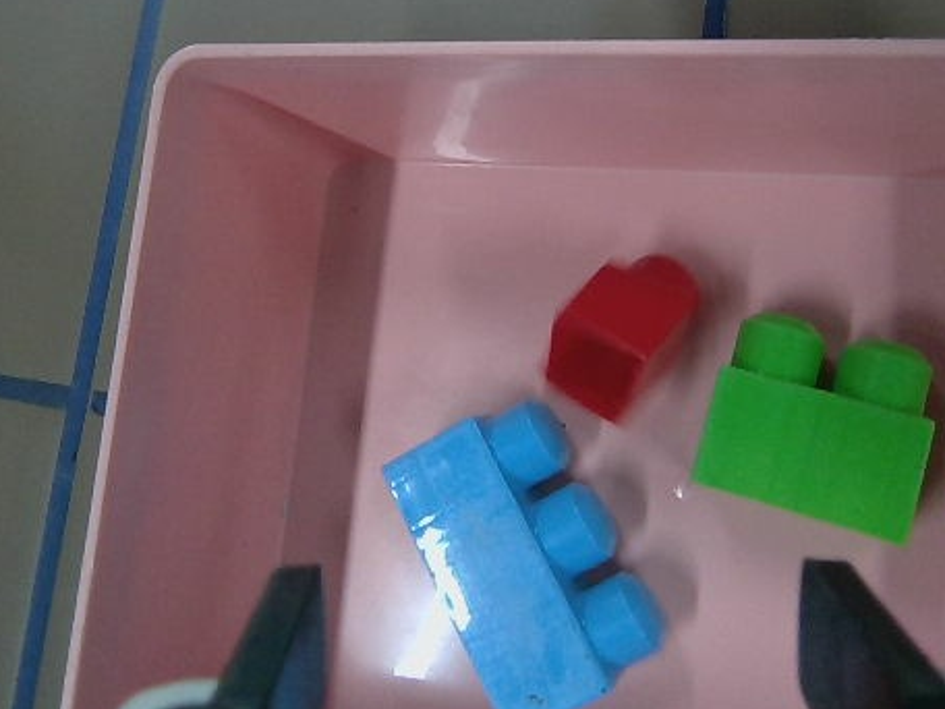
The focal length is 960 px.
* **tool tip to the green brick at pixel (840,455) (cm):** 15.8
